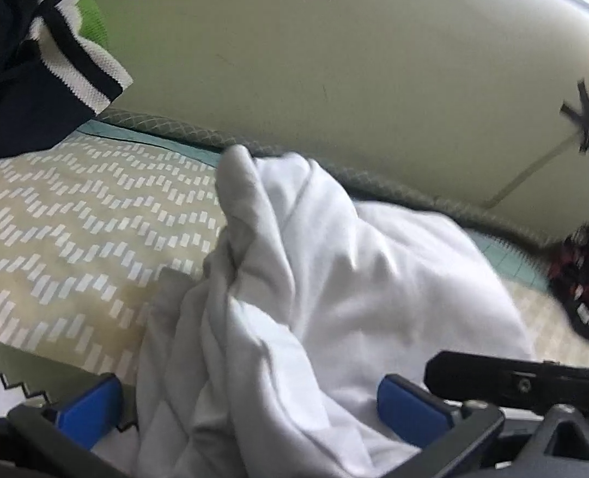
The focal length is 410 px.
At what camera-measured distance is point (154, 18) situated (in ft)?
1.303

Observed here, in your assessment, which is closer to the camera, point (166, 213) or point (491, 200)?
point (166, 213)

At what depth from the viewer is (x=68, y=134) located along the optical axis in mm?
317

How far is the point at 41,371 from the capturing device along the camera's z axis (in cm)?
13.0

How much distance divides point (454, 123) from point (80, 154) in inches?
17.40

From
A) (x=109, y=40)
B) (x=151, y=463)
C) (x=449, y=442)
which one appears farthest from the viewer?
(x=109, y=40)

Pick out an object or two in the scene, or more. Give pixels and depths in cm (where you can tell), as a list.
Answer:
- patterned bed cover [55,237]: 20.4 cm
- white garment [332,301]

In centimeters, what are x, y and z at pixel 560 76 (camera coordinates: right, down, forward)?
(39.4, -24.6, 47.0)

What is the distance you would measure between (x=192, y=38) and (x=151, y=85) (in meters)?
0.073

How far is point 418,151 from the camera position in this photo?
51.0 centimetres

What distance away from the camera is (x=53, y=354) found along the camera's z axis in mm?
140

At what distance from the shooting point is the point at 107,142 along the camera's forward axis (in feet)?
1.098

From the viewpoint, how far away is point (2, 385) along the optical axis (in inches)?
4.58

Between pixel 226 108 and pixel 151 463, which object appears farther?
pixel 226 108

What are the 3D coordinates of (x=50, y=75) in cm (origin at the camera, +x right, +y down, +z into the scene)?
(-22.1, -15.9, 30.8)

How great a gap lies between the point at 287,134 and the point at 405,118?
0.496ft

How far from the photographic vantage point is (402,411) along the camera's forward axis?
0.119 meters

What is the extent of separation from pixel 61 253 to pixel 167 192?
0.378ft
